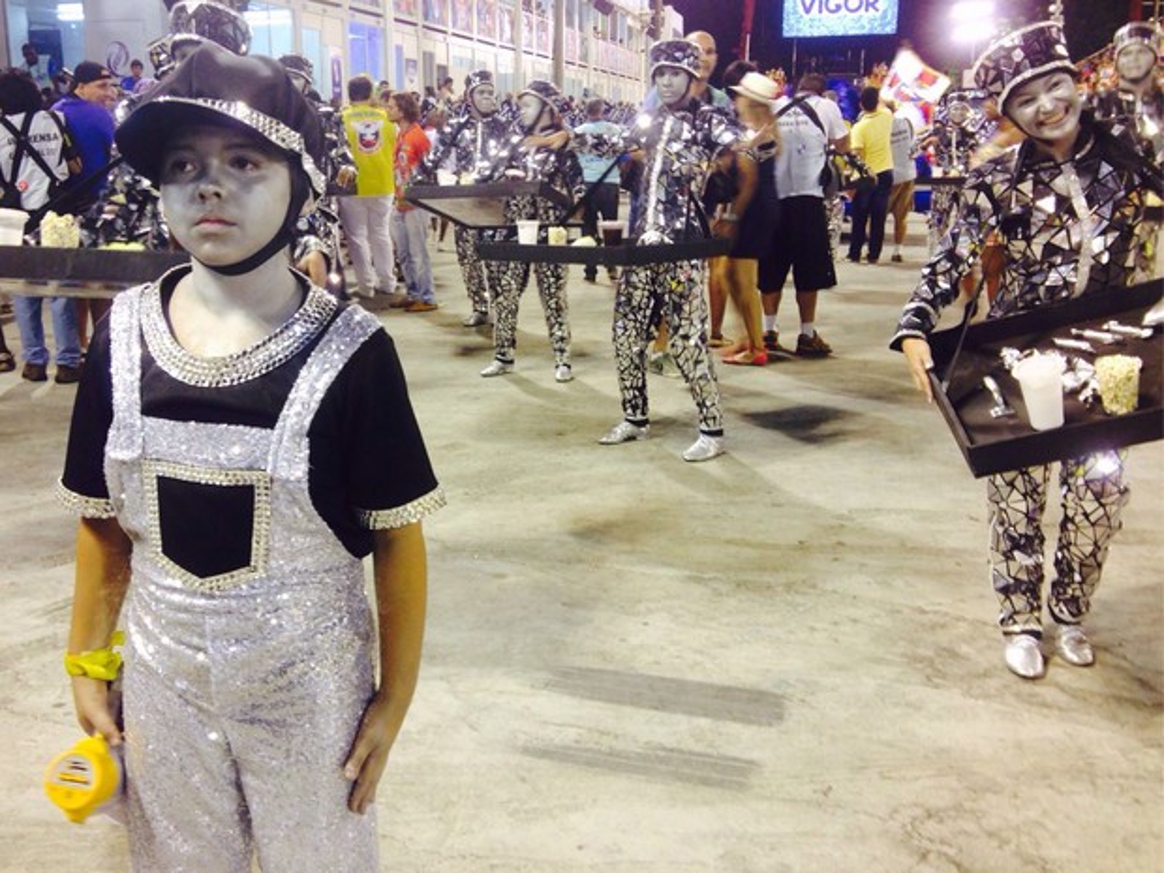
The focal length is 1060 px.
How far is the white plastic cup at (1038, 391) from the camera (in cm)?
240.0
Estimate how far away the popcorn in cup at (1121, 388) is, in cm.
238.5
